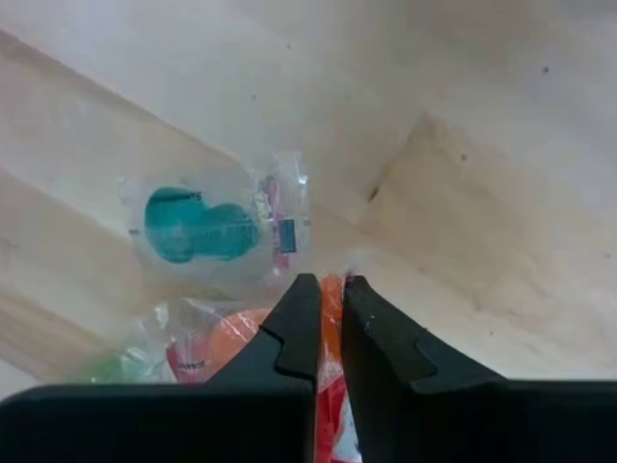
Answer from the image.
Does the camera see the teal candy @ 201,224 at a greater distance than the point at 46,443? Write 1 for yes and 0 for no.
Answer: 1
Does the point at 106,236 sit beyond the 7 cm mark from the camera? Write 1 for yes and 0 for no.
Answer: 1
